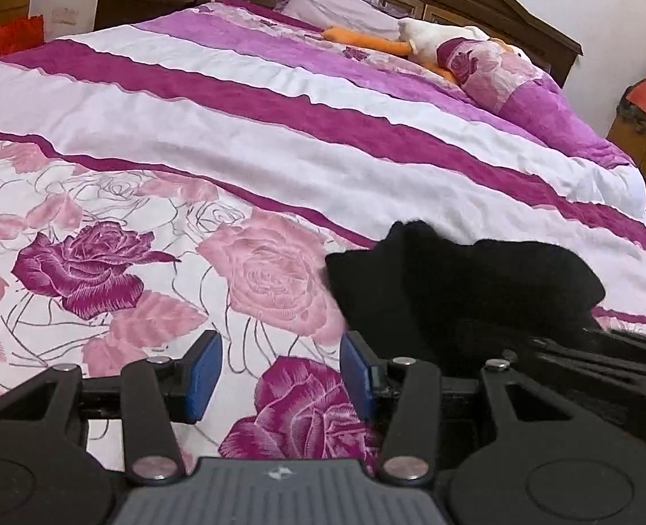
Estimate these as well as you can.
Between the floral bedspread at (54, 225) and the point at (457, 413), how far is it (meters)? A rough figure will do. 0.26
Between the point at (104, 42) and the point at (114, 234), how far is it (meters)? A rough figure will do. 0.64
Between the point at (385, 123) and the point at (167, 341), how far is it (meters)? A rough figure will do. 0.56
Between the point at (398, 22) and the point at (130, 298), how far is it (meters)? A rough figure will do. 1.68
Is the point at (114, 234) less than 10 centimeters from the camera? no
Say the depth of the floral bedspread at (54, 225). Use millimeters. 239
